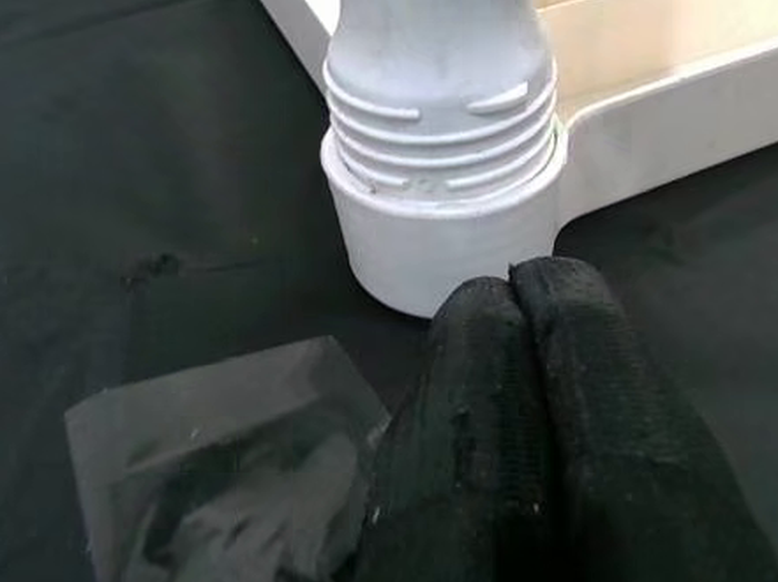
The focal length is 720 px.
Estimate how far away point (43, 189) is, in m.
0.224
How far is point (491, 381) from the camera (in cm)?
6.8
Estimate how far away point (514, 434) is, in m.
0.064
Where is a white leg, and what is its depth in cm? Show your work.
Position in the image: (445, 147)
Endpoints: (328, 55), (547, 51)
Size in the image = sqrt((547 - 328)**2 + (55 - 51)**2) = 219 px
True size ~ 4.3 cm
Depth = focal length * true size / size in the image = 720 * 4.3 / 219 = 14.1 cm
